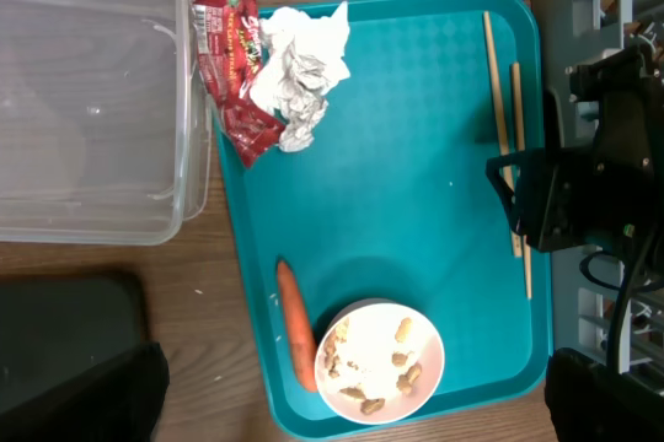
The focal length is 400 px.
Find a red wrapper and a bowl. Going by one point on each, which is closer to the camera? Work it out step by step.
Red wrapper: pixel (226, 17), depth ≈ 30.8 cm
Bowl: pixel (374, 317), depth ≈ 39.0 cm
Depths: 30.8 < 39.0
Closer: red wrapper
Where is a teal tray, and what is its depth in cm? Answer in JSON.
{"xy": [374, 208], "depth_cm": 38.5}
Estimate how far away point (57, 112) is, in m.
0.33
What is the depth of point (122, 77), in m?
0.34
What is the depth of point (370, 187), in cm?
38.1
